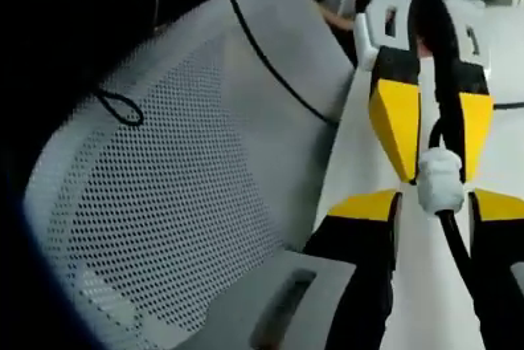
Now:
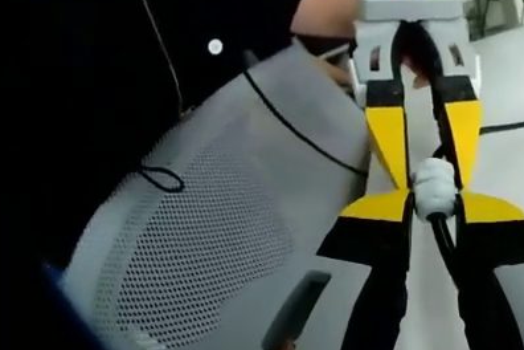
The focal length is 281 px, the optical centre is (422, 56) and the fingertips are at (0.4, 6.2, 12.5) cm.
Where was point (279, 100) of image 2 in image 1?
[259, 29]
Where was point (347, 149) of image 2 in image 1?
[321, 95]
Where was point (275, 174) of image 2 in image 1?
[243, 110]
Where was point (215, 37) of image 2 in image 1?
out of view
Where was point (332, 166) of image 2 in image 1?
[303, 111]
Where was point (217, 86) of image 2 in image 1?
[197, 2]
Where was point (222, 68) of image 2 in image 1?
out of view
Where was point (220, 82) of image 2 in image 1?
out of view
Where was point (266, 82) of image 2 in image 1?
[249, 7]
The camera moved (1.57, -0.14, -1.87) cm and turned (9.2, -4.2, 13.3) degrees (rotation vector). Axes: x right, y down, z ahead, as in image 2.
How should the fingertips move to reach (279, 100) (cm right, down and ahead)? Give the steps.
Same point in image 1: (259, 29)
Lens distortion: too large to triangulate
Estimated depth: about 28.4 cm
Right of the camera: about -16.0 cm
Down from the camera: about 4.9 cm
From the fingertips = (right, down, depth) - fingertips = (-16.0, 4.9, 28.4) - (0.4, 6.2, 12.5) = (-16.4, -1.3, 15.9) cm
Would closing now pinch that exact spot? no
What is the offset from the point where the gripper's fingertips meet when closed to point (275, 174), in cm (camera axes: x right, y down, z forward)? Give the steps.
Same point in image 1: (243, 110)
Lens distortion: too large to triangulate
Estimated depth: about 21.4 cm
Right of the camera: about -13.3 cm
Down from the camera: about 10.7 cm
From the fingertips = (right, down, depth) - fingertips = (-13.3, 10.7, 21.4) - (0.4, 6.2, 12.5) = (-13.7, 4.5, 8.9) cm
Would closing now pinch that exact spot? no
